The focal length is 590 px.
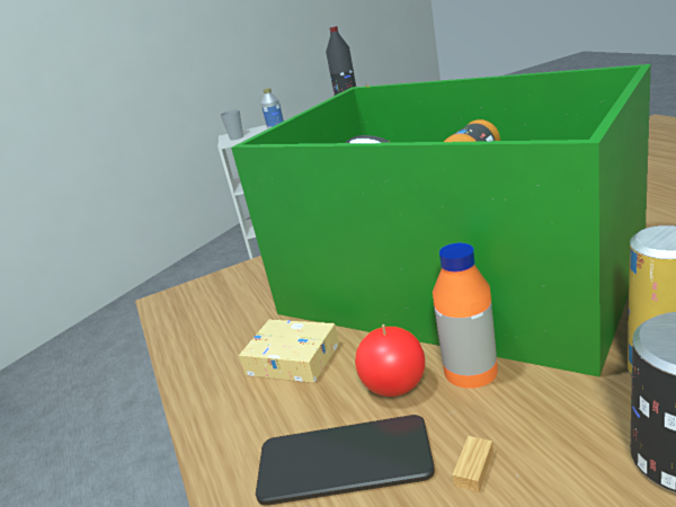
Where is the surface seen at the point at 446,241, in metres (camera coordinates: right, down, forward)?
(0.102, -0.011, 0.553)

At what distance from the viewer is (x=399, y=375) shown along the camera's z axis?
53.0cm

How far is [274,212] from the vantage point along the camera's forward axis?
66.1 cm

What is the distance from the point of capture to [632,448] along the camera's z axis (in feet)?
1.435

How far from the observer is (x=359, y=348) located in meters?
0.554

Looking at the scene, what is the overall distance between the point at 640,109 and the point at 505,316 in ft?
0.833

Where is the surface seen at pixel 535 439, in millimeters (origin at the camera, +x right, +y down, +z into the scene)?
(161, 152, 482)

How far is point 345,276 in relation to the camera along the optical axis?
2.124 feet

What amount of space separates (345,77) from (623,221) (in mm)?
1698

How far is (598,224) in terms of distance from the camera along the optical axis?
467 millimetres

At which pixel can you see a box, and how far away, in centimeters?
(290, 350), 61.6 centimeters

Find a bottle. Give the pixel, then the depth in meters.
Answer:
(464, 319), 0.519 meters

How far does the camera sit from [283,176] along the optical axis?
2.059 feet

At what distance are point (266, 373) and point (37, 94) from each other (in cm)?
235.3

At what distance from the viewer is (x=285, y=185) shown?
63.2 centimetres

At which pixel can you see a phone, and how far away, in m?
[344, 460], 0.492 m

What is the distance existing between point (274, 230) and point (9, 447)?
1828 millimetres
